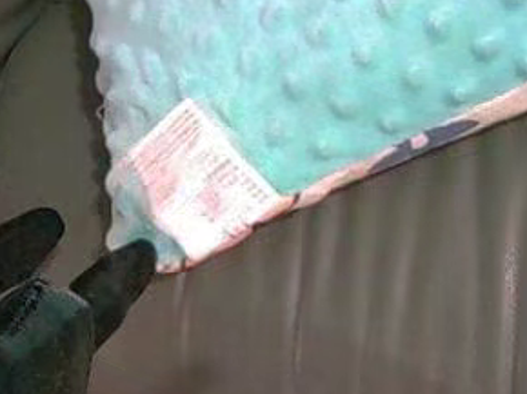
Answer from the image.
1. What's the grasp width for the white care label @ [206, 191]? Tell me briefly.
The white care label @ [206, 191] measures 5.7 centimetres across.
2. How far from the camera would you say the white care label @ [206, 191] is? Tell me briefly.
Along the camera's viewing axis, the white care label @ [206, 191] is 29.6 centimetres out.
